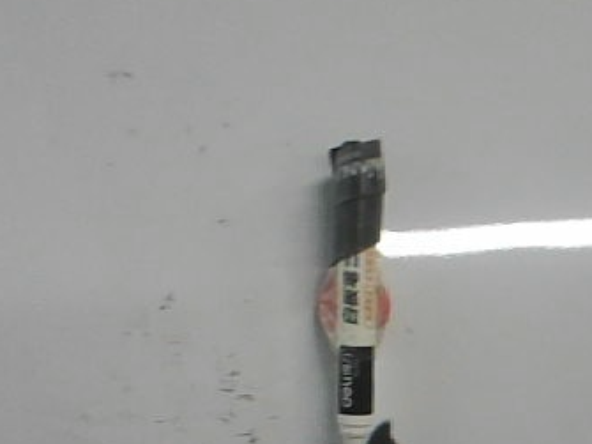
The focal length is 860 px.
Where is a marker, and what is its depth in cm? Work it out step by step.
Location: (354, 305)
Edge pixels: (318, 307), (389, 307)
Size in pixels = 389 - 318 = 71 px
True size ≈ 2.9 cm
Distance from the camera = focal length * true size / size in pixels = 860 * 2.9 / 71 = 35.1 cm
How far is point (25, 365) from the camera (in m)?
0.360
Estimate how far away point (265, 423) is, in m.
0.367
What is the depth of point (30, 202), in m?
0.354
